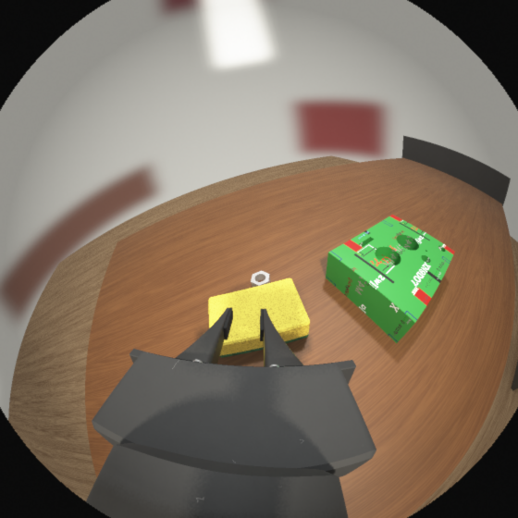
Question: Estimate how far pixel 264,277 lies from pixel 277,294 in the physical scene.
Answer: 7 centimeters

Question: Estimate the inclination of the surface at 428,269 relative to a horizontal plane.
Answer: 0 deg

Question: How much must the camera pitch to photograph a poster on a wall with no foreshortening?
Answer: 40 deg

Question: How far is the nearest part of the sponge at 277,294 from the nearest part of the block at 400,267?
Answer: 6 centimeters

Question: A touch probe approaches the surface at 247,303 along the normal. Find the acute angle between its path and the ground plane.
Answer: 90 deg

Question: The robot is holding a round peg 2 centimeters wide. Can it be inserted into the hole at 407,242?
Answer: Yes

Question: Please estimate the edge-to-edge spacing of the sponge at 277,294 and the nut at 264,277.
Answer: 2 centimeters

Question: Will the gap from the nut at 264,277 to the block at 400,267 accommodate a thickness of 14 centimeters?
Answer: No

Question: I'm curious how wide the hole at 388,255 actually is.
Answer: 4 centimeters

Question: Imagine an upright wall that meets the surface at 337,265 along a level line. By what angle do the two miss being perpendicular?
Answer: 89 deg

